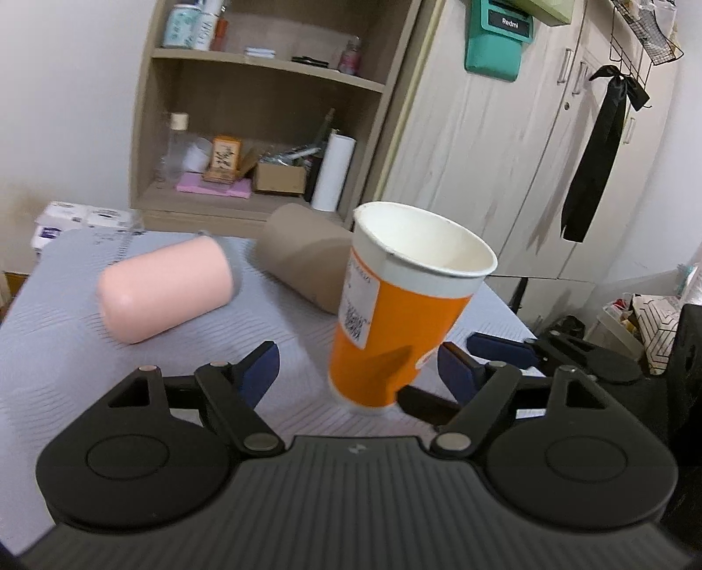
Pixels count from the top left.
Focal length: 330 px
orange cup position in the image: (395, 325)
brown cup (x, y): (302, 258)
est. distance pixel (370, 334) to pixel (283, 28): 85 cm
